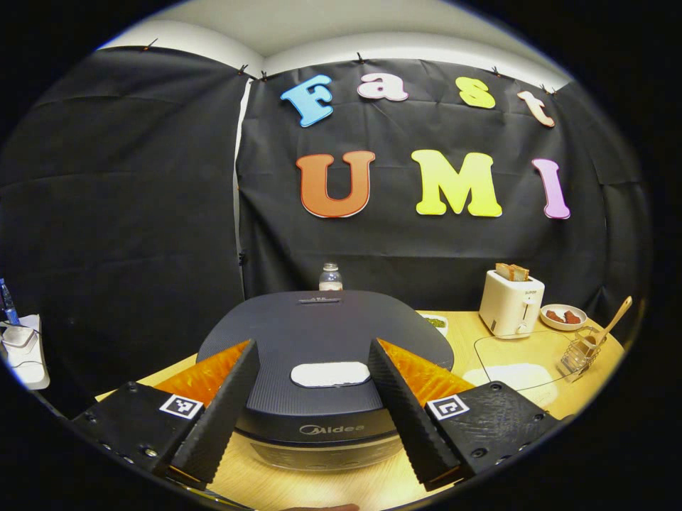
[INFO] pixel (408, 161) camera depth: 29.3 inches
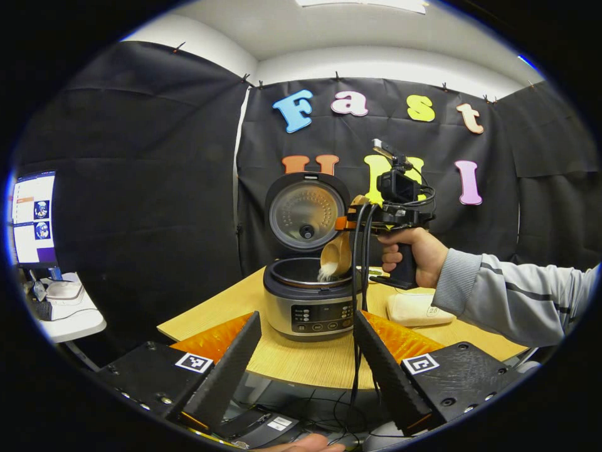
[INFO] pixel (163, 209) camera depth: 30.0 inches
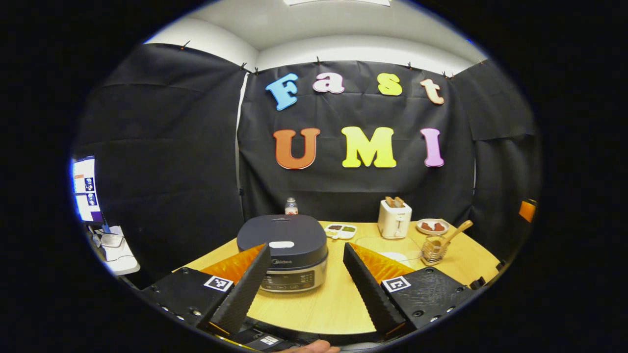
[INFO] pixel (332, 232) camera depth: 27.7 inches
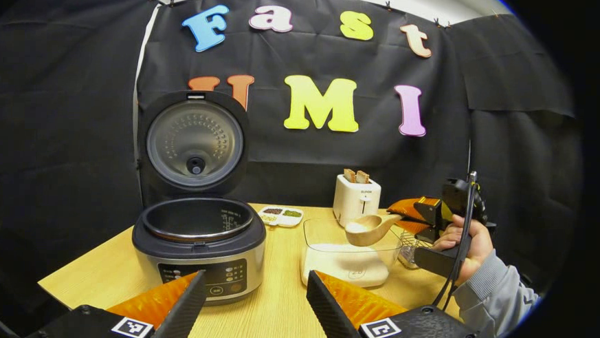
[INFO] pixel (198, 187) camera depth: 16.5 inches
